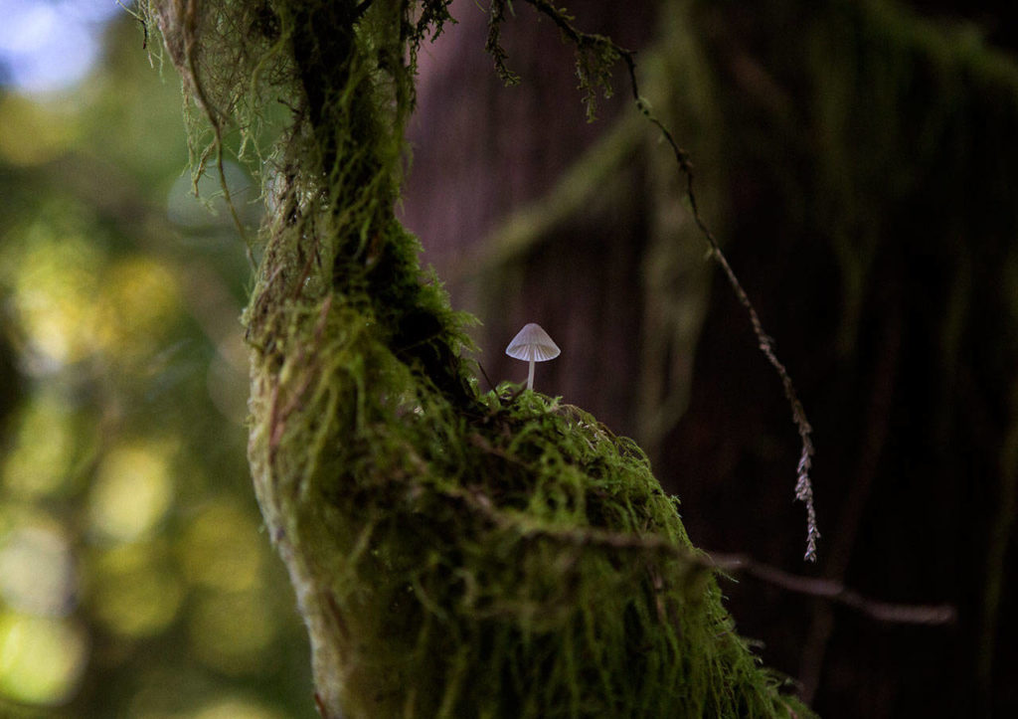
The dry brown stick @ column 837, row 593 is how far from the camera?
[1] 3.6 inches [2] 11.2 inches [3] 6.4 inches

[3]

